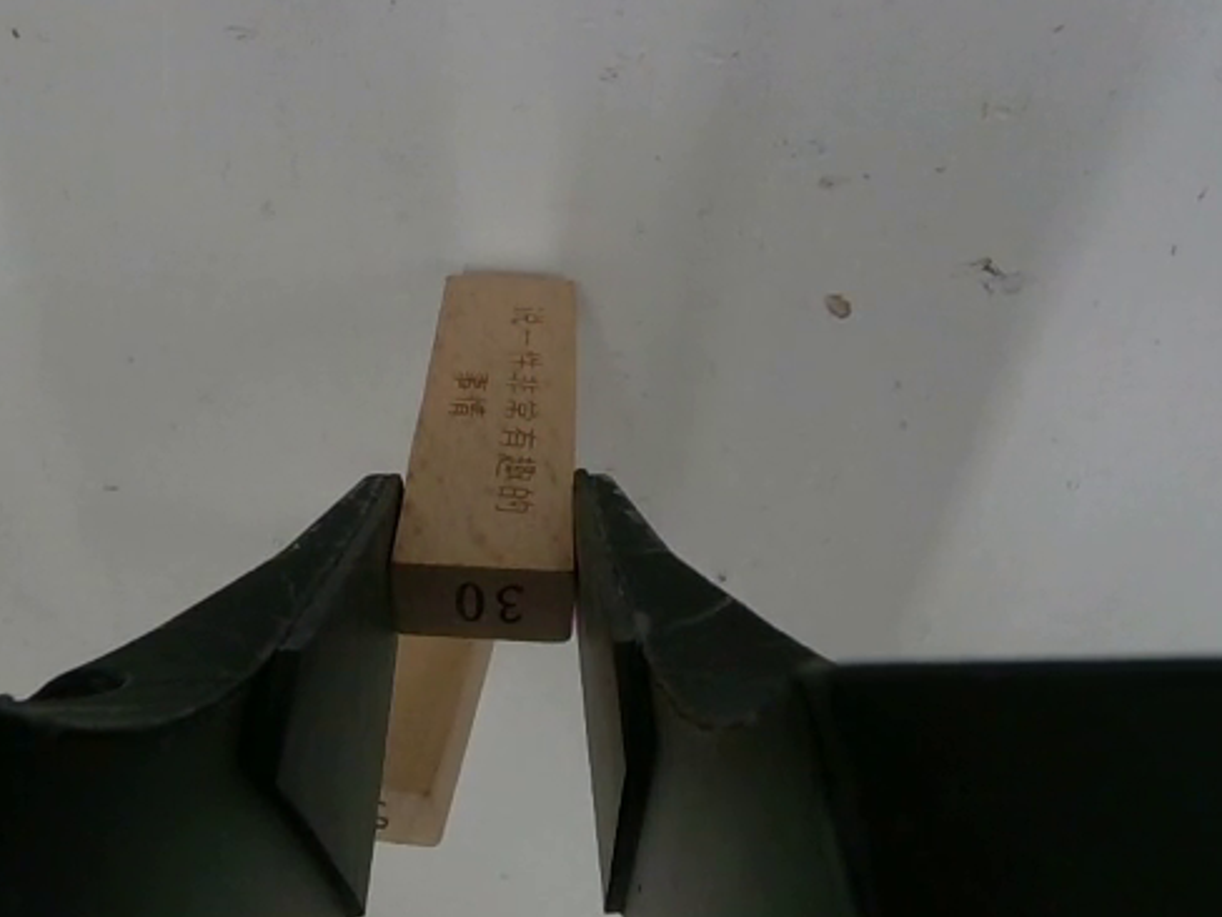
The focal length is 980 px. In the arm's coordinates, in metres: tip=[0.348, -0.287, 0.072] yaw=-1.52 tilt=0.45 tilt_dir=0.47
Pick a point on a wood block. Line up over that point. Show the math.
Wood block: pixel (484, 559)
Spot straight below the gripper: (484, 491)
Error right in the image: about 0.004 m
Error up in the image: about 0.003 m
Image right, in the arm's axes = (cos(yaw), sin(yaw)) = (cos(-1.52), sin(-1.52)) = (0.051, -0.999)
Image up, in the arm's axes = (-sin(yaw), cos(yaw)) = (0.999, 0.051)
Move = error right * image right + error up * image up = 0.004 * (0.051, -0.999) + 0.003 * (0.999, 0.051) = (0.003, -0.004) m
Goal = tip + move = (0.348, -0.287) + (0.003, -0.004) = (0.351, -0.291) m
Length of the move = sqrt(0.003^2 + (-0.004)^2) = 0.005 m
Already lined up (within 0.02 m)? 0.005 < 0.02, so yes
